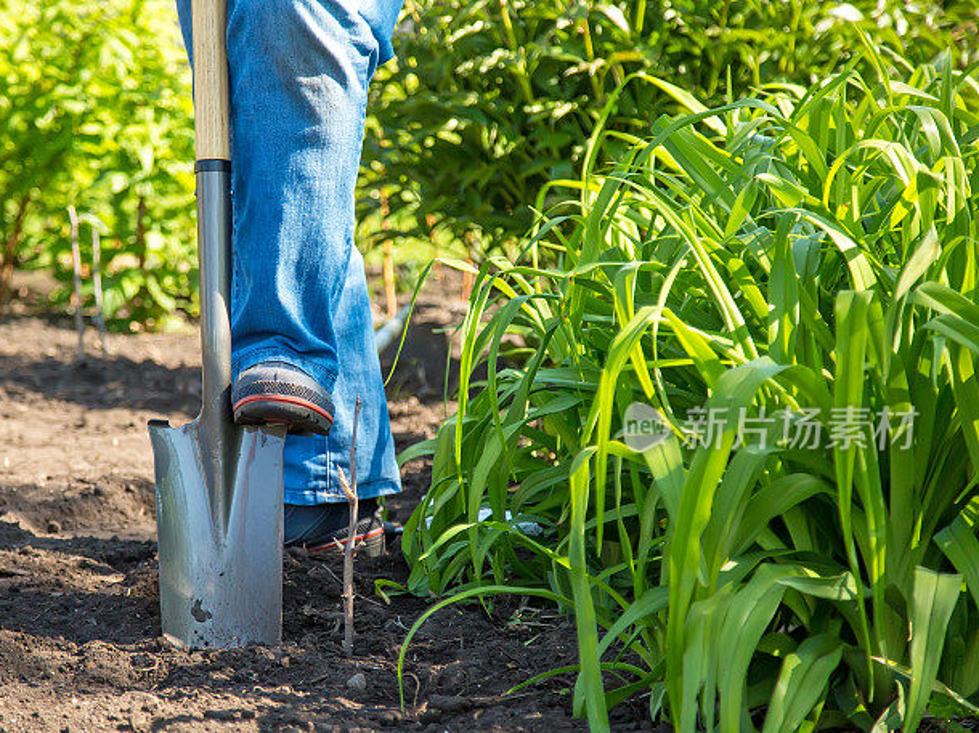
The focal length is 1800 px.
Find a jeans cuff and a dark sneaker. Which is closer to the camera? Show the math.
Jeans cuff: at (337, 496), depth ≈ 214.6 cm
Dark sneaker: at (281, 398), depth ≈ 189.6 cm
Comparison: 189.6 < 214.6
Closer: dark sneaker
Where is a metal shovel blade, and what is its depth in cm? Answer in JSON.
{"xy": [217, 480], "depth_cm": 189.8}
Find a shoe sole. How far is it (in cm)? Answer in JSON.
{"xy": [283, 413], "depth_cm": 189.9}
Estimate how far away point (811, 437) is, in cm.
159.1
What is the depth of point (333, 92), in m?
1.996
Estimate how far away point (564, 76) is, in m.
2.713
